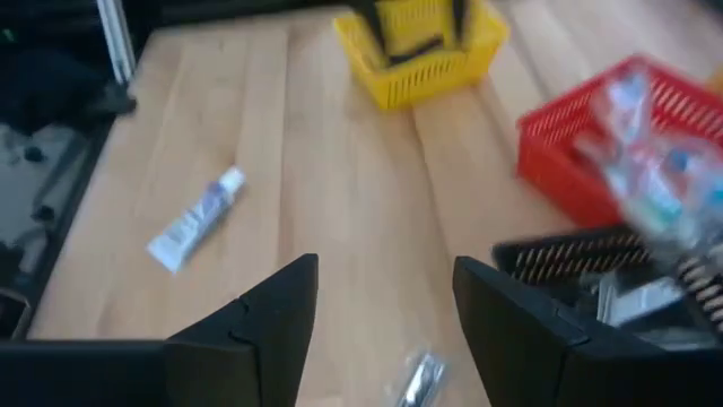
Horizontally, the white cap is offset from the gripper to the left.
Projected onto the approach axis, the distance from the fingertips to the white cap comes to 22.2 cm.
